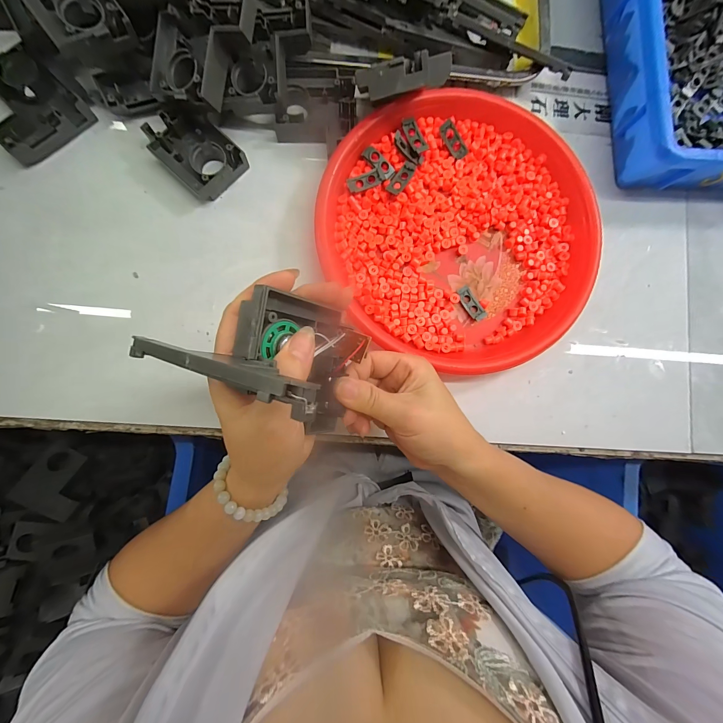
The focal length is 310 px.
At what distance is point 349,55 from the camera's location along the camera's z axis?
1.035 ft

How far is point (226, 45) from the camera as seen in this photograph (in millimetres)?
265

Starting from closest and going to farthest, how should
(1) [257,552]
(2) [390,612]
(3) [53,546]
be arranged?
(2) [390,612] < (1) [257,552] < (3) [53,546]

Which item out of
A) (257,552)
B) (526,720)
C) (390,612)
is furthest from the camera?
(257,552)

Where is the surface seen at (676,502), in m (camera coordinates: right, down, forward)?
(0.696, 0.312, 0.690)

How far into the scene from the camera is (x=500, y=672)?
0.17 m

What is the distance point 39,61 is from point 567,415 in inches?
22.60

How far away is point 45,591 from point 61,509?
123 mm

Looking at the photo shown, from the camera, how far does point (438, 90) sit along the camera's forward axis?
285 mm

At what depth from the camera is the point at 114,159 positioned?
0.944 ft

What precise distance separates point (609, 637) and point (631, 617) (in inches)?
0.82

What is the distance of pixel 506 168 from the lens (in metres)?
0.30

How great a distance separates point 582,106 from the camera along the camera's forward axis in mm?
331

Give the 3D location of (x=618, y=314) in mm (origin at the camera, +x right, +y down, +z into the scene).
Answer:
(257, -48, 313)

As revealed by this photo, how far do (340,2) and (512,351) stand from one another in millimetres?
346

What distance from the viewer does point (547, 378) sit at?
0.997 feet

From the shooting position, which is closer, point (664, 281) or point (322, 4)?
point (322, 4)

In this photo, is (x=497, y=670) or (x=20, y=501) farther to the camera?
(x=20, y=501)

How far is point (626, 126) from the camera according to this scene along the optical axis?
1.017 ft

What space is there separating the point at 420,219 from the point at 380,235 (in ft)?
0.13

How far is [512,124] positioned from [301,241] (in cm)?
23.0

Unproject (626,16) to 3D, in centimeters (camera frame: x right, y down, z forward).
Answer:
(26.1, -33.9, 30.7)

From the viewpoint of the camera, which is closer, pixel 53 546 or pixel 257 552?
pixel 257 552
